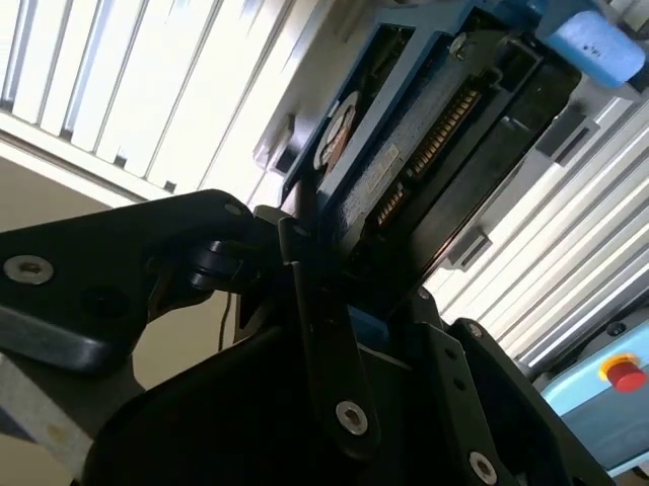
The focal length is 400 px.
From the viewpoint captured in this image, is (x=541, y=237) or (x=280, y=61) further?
(x=541, y=237)

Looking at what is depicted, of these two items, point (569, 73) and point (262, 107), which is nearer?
point (569, 73)

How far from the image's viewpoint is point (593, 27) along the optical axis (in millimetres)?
76

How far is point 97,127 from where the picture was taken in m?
0.292

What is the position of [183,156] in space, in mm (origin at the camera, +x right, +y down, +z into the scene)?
(-110, -70, 307)

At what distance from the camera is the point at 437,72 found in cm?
10.7

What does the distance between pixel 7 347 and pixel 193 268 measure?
0.139 ft

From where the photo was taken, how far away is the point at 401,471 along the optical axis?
0.219 ft

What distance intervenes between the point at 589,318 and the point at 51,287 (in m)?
0.481

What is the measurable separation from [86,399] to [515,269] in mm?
386

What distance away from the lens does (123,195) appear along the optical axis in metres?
0.321

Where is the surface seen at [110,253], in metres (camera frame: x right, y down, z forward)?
(-0.040, 0.001, 0.074)

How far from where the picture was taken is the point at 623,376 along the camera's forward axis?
0.376m

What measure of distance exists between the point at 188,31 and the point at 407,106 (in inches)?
8.42

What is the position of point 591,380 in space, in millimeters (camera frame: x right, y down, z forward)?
(269, 135, 401)

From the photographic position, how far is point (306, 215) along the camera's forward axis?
0.459ft

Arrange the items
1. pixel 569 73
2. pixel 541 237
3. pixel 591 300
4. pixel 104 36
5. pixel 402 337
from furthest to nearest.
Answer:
1. pixel 591 300
2. pixel 541 237
3. pixel 104 36
4. pixel 402 337
5. pixel 569 73

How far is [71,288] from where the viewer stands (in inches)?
2.54

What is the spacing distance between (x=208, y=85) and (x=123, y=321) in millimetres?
256

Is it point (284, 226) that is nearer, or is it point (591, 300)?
point (284, 226)

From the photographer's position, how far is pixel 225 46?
268mm

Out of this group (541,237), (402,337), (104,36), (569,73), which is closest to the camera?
(569,73)

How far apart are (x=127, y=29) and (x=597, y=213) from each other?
0.398 meters
